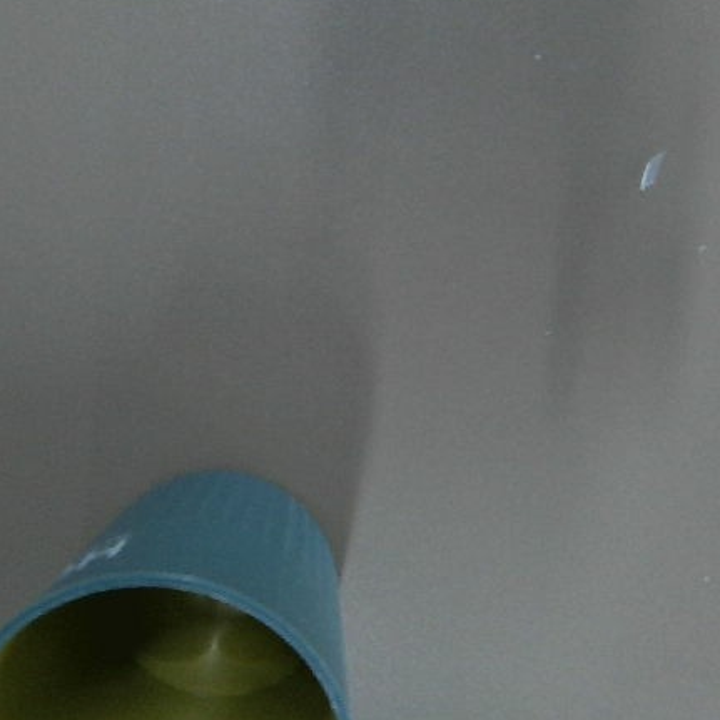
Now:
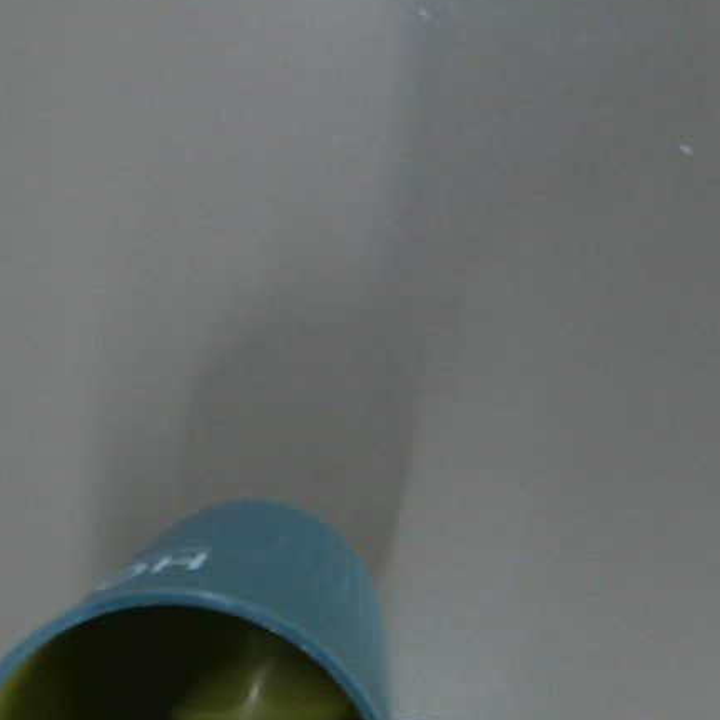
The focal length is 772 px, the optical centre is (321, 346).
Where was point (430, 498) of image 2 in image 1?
[210, 355]
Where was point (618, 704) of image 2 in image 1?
[399, 560]
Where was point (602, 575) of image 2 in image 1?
[384, 431]
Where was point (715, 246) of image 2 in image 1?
[504, 90]
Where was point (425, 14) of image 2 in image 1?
out of view
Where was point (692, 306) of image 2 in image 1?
[480, 153]
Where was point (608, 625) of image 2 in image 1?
[390, 482]
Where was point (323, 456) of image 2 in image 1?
[96, 311]
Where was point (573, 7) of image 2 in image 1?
out of view
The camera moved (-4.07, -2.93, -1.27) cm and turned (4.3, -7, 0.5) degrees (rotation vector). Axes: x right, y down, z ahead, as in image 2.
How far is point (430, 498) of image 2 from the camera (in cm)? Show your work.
Same point in image 1: (210, 355)
Lens distortion: small
Without the rotation = (210, 355) rotated by (-4.3, 7, -0.5) degrees = (305, 413)
Parallax in x = 305 - 430 = -125 px
Pixels from centre = 305 - 321 = -16 px
Depth = (focal length * move right - pixels from centre * move ahead) / parallax = (772 * (-4.07) - (-16) * (-1.27)) / (-125) = (-3142.04 - 20.32) / (-125) = -3162.36 / (-125) = 25.3 cm
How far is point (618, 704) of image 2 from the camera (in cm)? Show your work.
Same point in image 1: (399, 560)
Lens distortion: small
Without the rotation = (399, 560) rotated by (-4.3, 7, -0.5) degrees = (501, 628)
Parallax in x = 501 - 618 = -117 px
Pixels from centre = 501 - 321 = 180 px
Depth = (focal length * move right - pixels from centre * move ahead) / parallax = (772 * (-4.07) - 180 * (-1.27)) / (-117) = (-3142.04 - (-228.6)) / (-117) = -2913.44 / (-117) = 24.9 cm
